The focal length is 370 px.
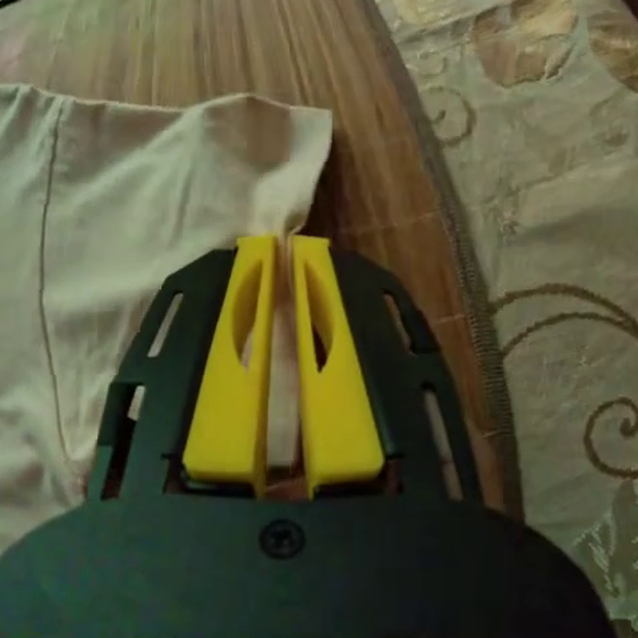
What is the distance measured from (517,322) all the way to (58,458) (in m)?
0.253

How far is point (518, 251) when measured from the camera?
0.181 metres

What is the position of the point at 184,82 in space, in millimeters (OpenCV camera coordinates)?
(-88, -154, 201)

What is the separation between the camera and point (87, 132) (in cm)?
18.4

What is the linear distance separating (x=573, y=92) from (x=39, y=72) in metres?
0.385

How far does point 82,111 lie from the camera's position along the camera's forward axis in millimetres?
183

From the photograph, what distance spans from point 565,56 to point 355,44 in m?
0.138

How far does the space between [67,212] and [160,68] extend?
0.394 feet

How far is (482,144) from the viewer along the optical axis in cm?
18.6

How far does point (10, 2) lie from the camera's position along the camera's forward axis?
0.669ft

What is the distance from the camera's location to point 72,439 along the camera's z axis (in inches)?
6.54

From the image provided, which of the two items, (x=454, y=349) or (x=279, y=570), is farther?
(x=454, y=349)

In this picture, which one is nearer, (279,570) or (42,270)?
(279,570)

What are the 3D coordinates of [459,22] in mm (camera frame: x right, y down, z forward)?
(100, -193, 187)

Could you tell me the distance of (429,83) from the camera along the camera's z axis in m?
0.195

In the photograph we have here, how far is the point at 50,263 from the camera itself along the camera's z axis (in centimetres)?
17.7

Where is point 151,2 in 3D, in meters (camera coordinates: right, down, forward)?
(-0.135, -0.252, 0.208)

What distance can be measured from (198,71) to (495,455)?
291mm

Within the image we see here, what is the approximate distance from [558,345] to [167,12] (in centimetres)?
35.0

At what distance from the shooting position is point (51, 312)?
174 millimetres
